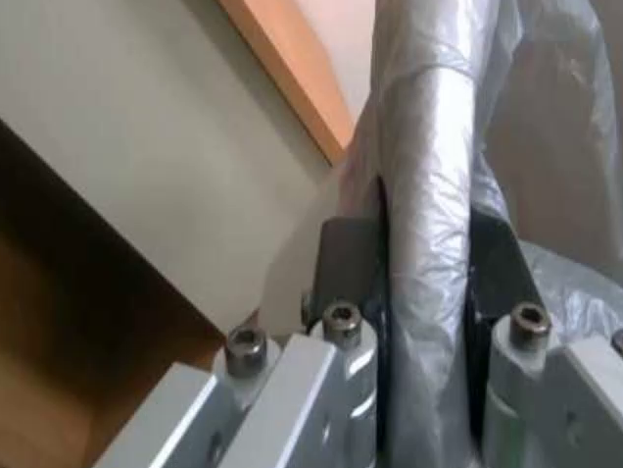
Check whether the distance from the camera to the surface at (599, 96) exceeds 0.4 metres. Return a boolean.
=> false
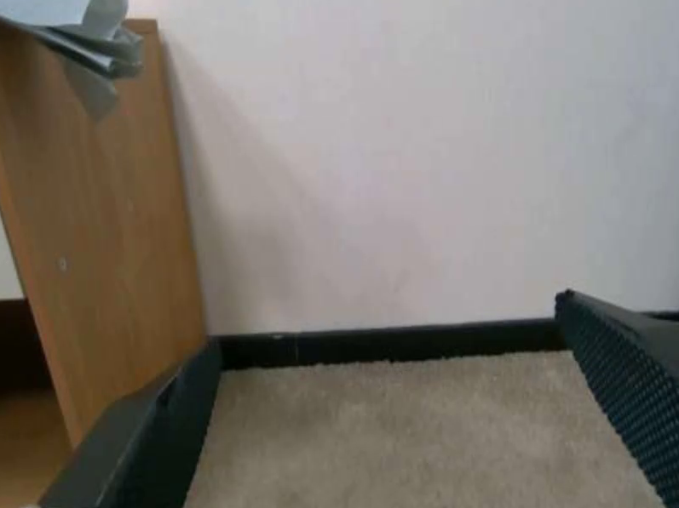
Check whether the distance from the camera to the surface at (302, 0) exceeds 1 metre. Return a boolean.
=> false
